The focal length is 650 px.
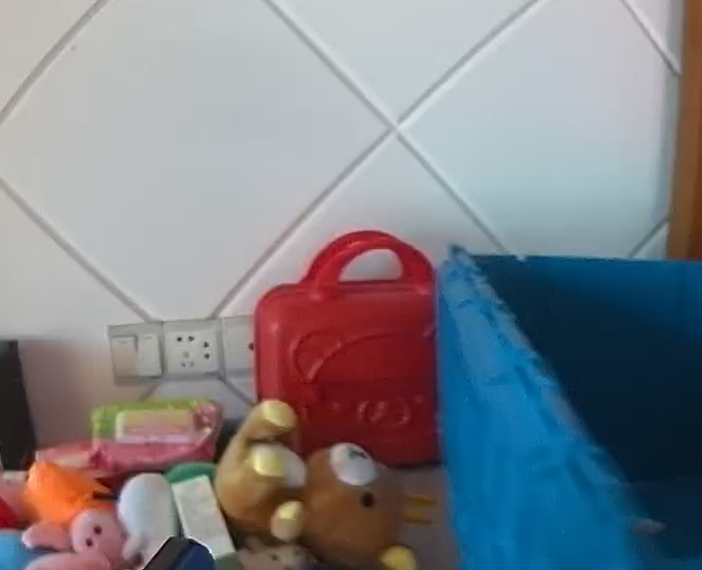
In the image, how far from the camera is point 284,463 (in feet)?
1.679

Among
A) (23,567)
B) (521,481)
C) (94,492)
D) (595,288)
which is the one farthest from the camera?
(595,288)

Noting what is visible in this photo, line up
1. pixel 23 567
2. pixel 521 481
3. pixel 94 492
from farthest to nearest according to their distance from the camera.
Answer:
pixel 94 492 > pixel 23 567 > pixel 521 481

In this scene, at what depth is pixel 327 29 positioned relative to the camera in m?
0.843

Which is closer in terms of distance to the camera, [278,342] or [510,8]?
[278,342]

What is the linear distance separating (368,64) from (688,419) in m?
0.639

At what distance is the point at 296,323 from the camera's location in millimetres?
757

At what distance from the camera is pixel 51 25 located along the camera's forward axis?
2.543 ft

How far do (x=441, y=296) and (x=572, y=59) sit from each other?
0.513 meters

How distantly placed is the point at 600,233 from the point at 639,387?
32.7 cm

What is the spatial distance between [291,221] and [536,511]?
69.0 cm

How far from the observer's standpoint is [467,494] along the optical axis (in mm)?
451

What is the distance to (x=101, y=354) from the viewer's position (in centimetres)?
88.5

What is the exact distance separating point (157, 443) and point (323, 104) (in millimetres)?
484

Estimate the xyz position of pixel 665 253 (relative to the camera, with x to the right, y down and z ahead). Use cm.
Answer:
(49.8, -5.8, 95.2)

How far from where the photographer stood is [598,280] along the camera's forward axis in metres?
0.712

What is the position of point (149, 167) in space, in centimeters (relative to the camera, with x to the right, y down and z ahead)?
(-27.6, -16.0, 84.5)

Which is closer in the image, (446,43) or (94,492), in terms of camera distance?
(94,492)

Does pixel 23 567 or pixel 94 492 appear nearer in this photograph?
pixel 23 567

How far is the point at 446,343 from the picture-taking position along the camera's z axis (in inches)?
22.91

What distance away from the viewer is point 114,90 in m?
0.813

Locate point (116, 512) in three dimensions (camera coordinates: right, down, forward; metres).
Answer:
(-0.236, 0.210, 0.575)

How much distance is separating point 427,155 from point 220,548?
0.615 m
